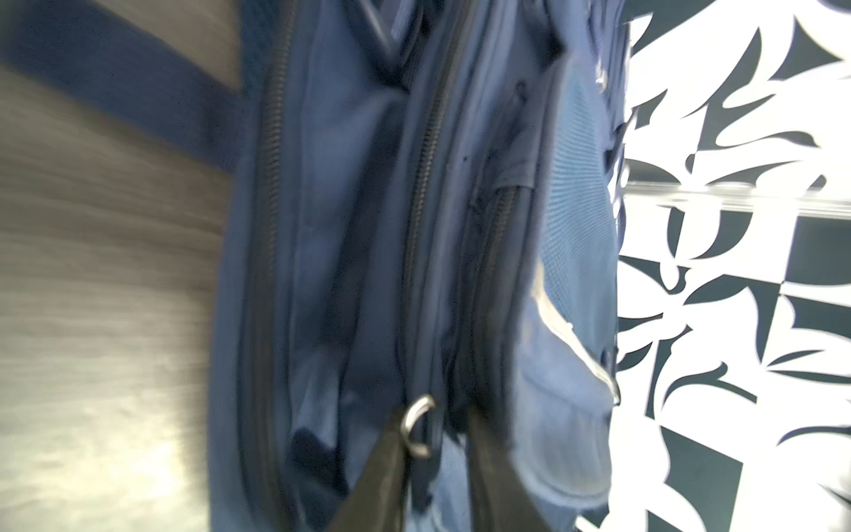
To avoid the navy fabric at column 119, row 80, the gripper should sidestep right.
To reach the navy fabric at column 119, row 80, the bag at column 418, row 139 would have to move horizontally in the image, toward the left.
